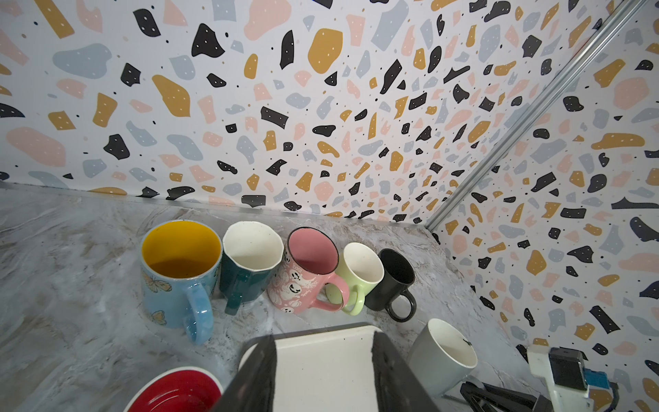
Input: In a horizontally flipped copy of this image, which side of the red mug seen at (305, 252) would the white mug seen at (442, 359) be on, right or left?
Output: Left
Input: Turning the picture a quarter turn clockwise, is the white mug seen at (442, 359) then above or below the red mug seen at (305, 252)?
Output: Below
